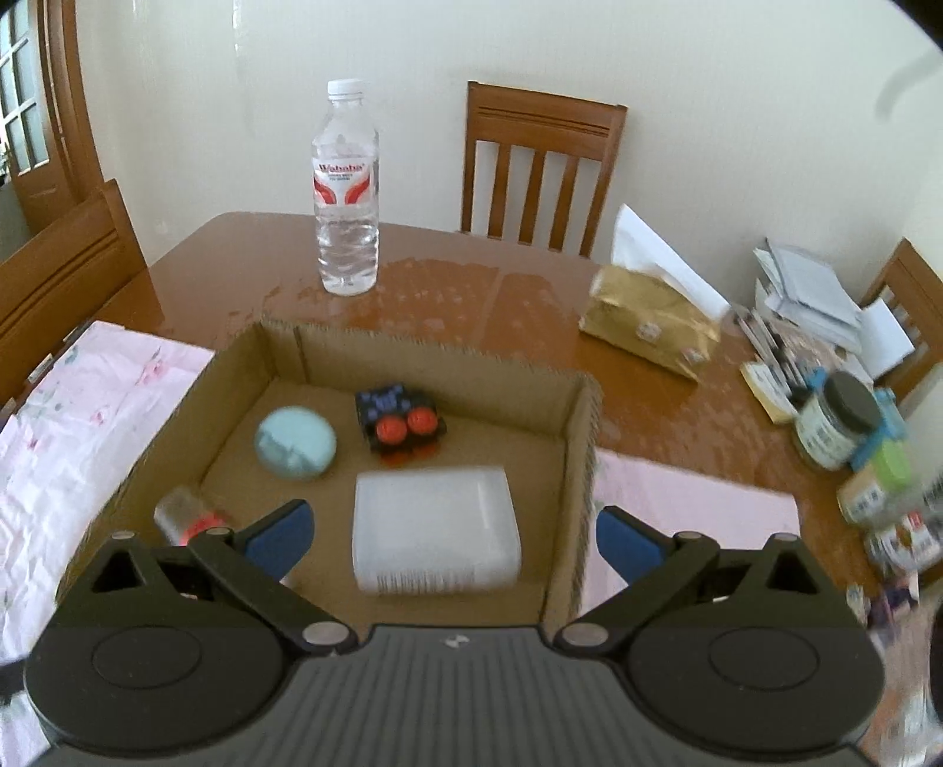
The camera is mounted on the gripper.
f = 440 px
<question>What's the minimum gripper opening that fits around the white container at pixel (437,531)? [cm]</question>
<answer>8.2 cm</answer>
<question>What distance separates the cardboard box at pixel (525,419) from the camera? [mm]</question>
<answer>307 mm</answer>
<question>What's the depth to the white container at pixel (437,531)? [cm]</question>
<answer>21.2 cm</answer>
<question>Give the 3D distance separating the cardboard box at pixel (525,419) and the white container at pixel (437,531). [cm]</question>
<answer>12.3 cm</answer>
